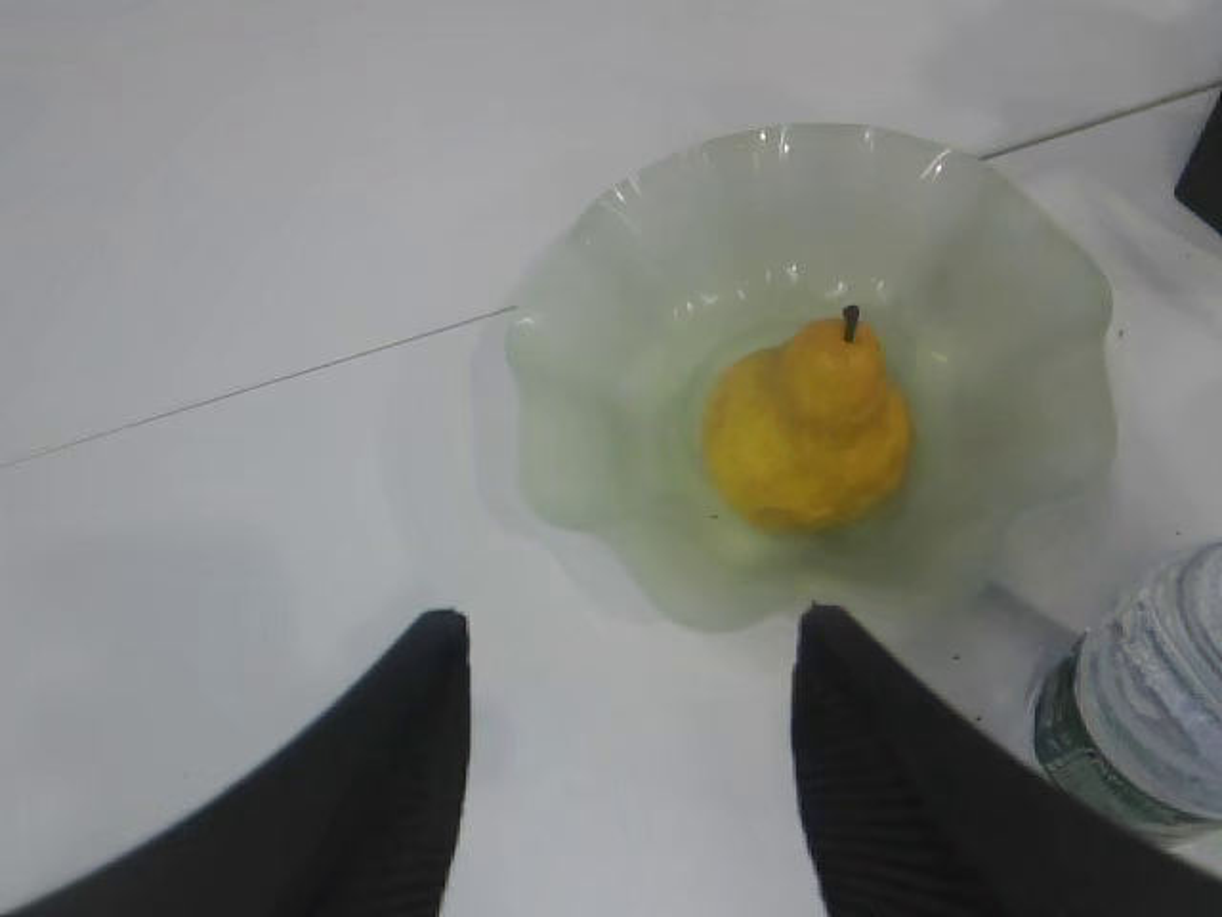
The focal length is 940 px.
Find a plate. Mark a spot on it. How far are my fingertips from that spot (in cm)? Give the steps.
Where the fingertips would meet: at (629, 675), depth ≈ 12.0 cm
Plate: at (573, 381), depth ≈ 38.0 cm
Ahead = object depth - fingertip depth = 38.0 - 12.0 = 26.0 cm
Right of the fingertips ≈ -1.8 cm
Down from the fingertips ≈ -5.1 cm
Distance = √(ahead² + right² + down²) = √(26.0² + (-1.8)² + (-5.1)²) = 26.6 cm
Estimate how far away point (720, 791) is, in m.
0.324
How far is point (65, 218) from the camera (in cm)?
53.4
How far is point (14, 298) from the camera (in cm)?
50.9
